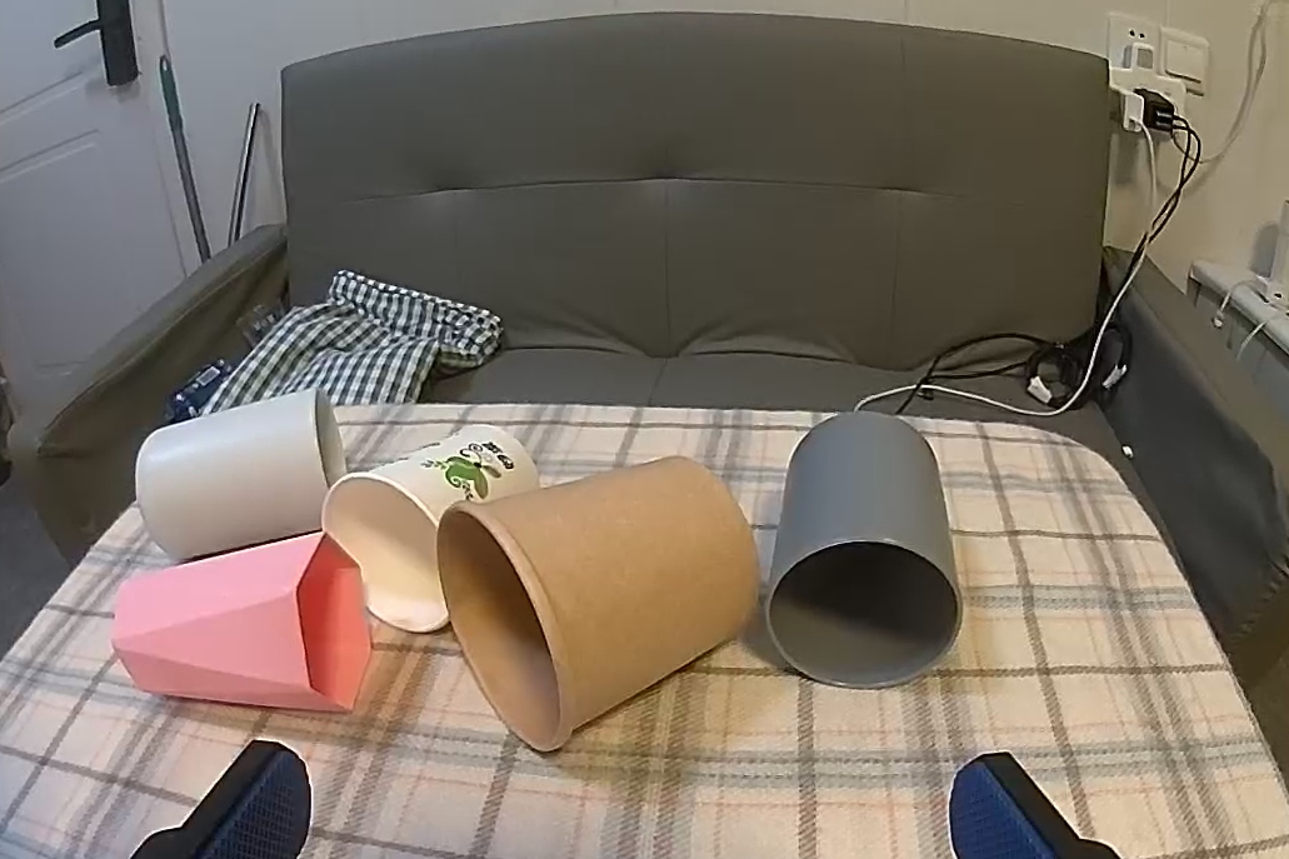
After a quarter turn counterclockwise, is the brown paper cup at pixel 588,588 above or below the white plastic cup at pixel 380,515?
Above

Would pushing the brown paper cup at pixel 588,588 toward the grey cup at pixel 859,594 send it rightward in this image?
Yes

Would the white plastic cup at pixel 380,515 appear on the right or left if this photo were shown unmirrored?
Left

Hooking the checked cloth at pixel 331,334 and towing it leftward across the picture would take it which way, toward the centre or away from the centre?
Away from the centre

